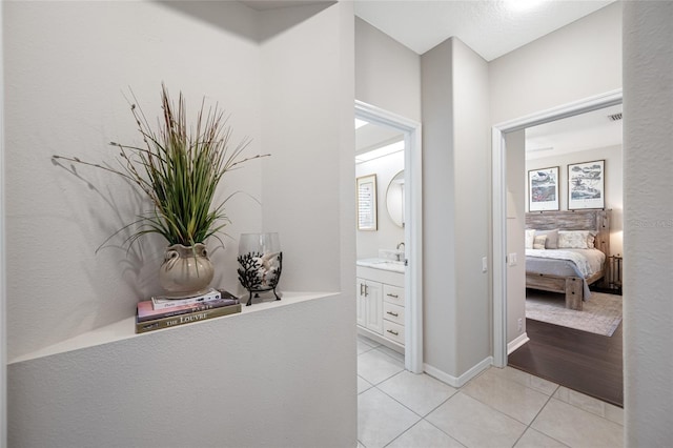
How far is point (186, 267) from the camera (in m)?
1.067
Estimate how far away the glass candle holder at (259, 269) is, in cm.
125.3
